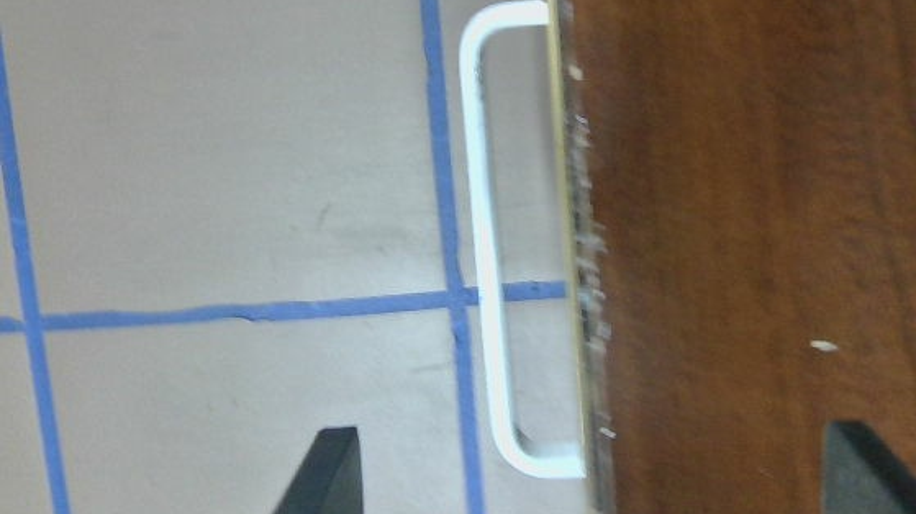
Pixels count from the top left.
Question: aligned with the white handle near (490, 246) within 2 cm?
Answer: no

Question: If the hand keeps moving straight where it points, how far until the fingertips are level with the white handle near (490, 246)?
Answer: ~25.6 cm

